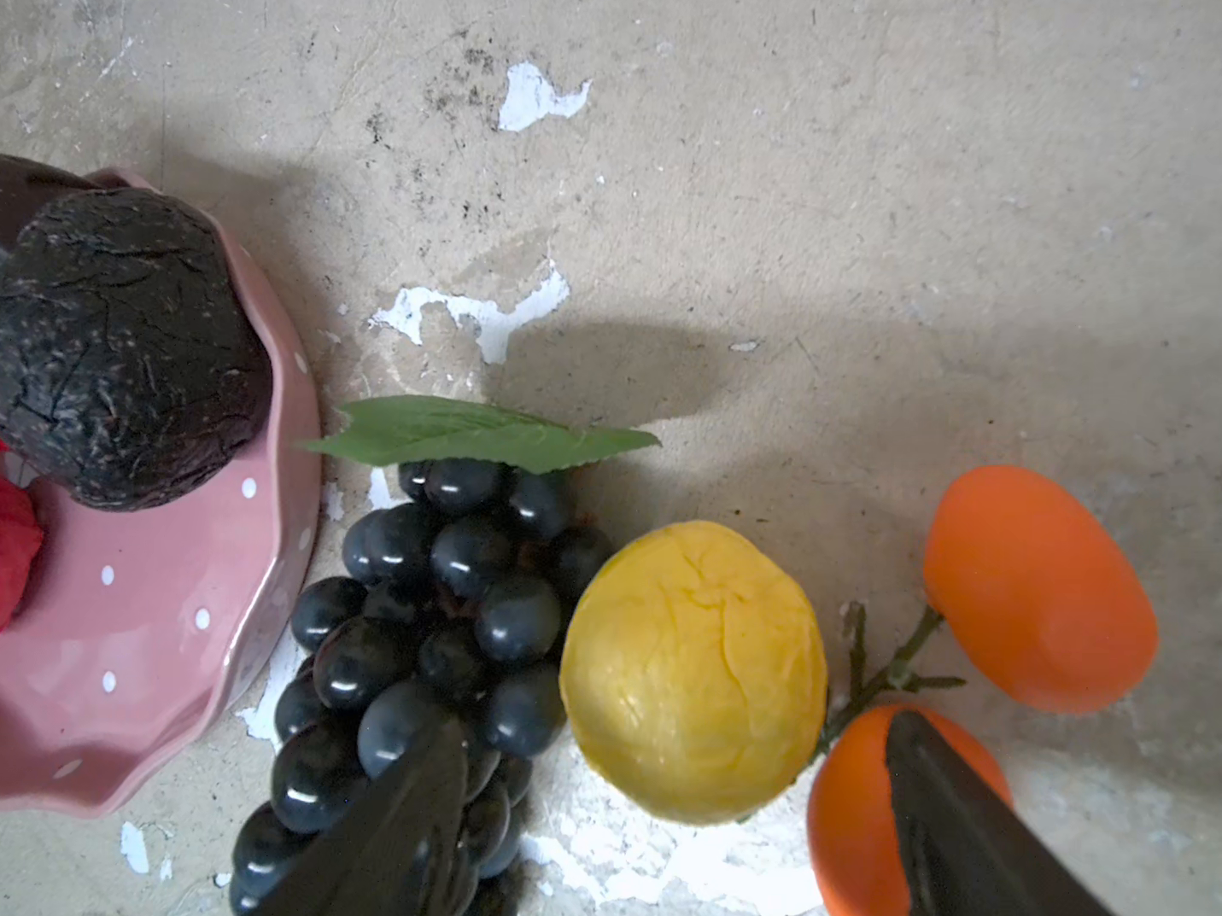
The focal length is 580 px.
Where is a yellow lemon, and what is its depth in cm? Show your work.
Position in the image: (692, 678)
Endpoints: (586, 590), (807, 760)
Size in pixels = sqrt((807 - 586)**2 + (760 - 590)**2) = 279 px
Physical size ~ 5.1 cm
Distance from the camera = focal length * physical size / size in pixels = 580 * 5.1 / 279 = 10.6 cm
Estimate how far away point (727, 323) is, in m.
0.157
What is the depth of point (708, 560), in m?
0.120
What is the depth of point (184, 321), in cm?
15.1
